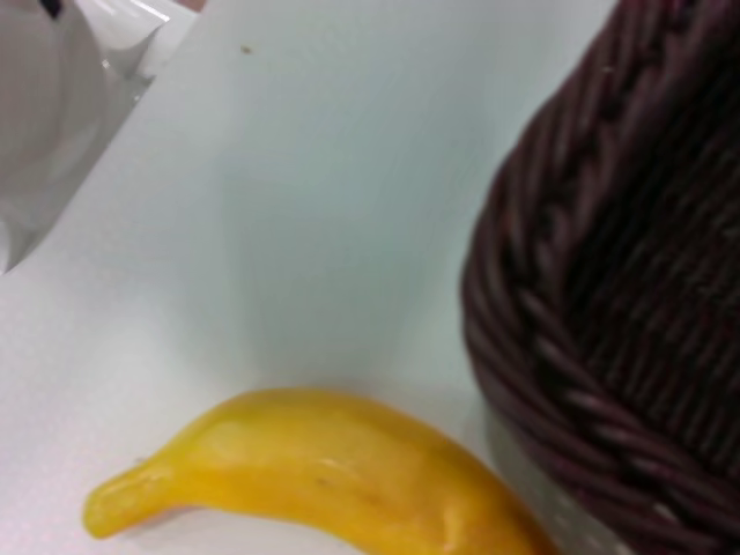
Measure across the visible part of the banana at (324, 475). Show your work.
Real size ≈ 3.7 cm
Edge pixels: (321, 529), (329, 391)
Size in the image = √((329 - 321)² + (529 - 391)²) = 138 px
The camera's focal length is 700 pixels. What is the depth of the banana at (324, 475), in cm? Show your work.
Depth = focal length × real size / size in the image = 700 × 3.7 / 138 = 18.8 cm
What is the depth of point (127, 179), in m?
0.242
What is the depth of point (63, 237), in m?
0.237
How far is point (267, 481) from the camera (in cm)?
18.9
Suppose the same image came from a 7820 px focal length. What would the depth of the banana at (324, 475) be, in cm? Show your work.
Depth = focal length × real size / size in the image = 7820 × 3.7 / 138 = 209.7 cm
